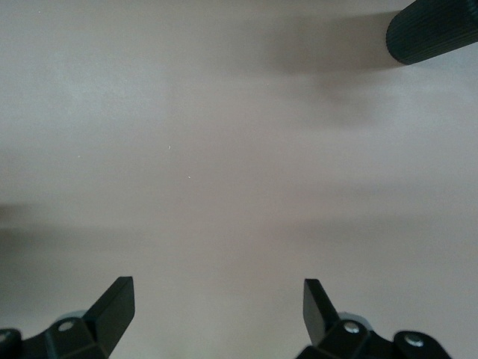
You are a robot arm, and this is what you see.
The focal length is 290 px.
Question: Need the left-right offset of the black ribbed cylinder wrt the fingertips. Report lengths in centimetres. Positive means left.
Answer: -27.2

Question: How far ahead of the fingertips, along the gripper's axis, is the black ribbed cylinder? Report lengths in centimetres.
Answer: 25.0

